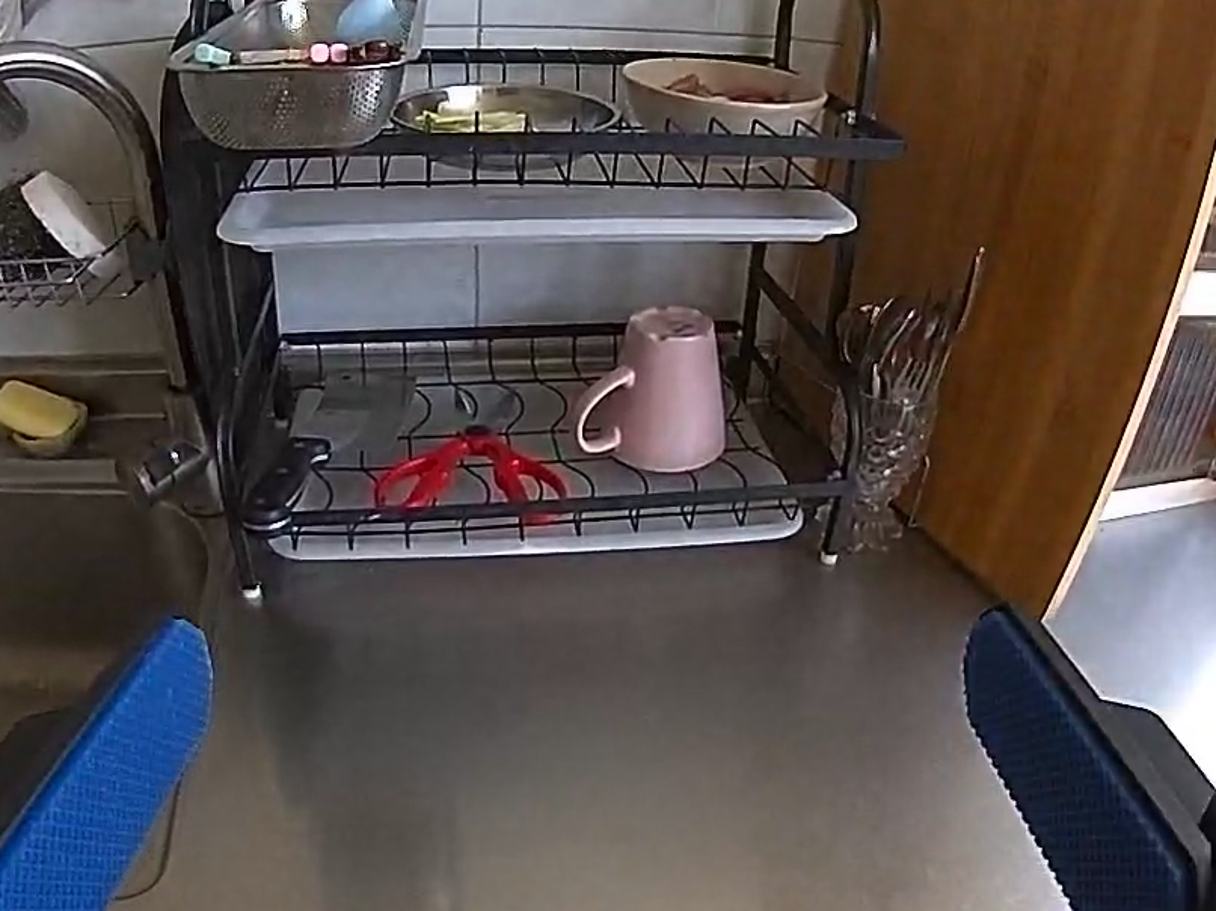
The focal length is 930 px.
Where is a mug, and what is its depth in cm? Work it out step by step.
Location: (670, 420)
Edge pixels: (648, 308), (648, 469)
Size in the image = 469 − 308 = 161 px
Physical size ≈ 11.4 cm
Distance = focal length × physical size ÷ size in the image = 930 × 11.4 ÷ 161 = 65.9 cm
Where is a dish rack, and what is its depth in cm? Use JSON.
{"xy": [403, 187], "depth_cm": 51.5}
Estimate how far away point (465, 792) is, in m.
0.449
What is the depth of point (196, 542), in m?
0.665
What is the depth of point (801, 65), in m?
0.723
